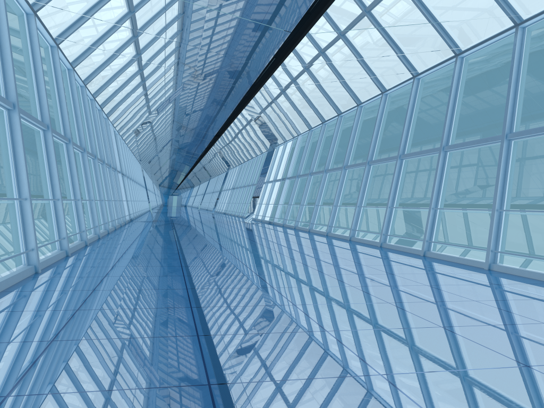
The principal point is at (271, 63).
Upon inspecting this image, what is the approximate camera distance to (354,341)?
10.8 ft

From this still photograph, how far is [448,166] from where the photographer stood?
3820 centimetres

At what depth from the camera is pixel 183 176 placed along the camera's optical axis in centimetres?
4825

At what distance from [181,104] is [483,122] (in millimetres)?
36432

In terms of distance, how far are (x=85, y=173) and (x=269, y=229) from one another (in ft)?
26.3

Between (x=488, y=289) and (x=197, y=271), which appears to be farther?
(x=197, y=271)

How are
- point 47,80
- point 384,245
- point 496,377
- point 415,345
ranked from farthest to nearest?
1. point 47,80
2. point 384,245
3. point 415,345
4. point 496,377

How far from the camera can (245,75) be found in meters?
9.83

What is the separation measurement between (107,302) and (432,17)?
20.1 ft

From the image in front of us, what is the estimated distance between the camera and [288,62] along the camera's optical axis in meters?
8.75

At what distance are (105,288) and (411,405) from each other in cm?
391

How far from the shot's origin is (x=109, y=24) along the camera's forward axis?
8643 mm

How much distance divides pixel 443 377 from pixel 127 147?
70.4 feet

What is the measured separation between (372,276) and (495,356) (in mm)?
3505

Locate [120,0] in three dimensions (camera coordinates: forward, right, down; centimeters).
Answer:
(741, -249, -105)

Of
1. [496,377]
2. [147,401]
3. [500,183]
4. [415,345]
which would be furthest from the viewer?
[500,183]

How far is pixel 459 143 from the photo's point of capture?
9.53 m

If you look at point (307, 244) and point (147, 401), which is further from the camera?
point (307, 244)

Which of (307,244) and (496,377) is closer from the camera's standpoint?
(496,377)

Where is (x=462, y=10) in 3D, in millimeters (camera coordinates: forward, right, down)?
(7403, 3135, -871)

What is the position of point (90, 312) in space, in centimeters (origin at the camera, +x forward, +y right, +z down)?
(398, -160, 220)

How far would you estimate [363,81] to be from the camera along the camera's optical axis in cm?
1204

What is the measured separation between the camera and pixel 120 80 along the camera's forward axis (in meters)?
12.8
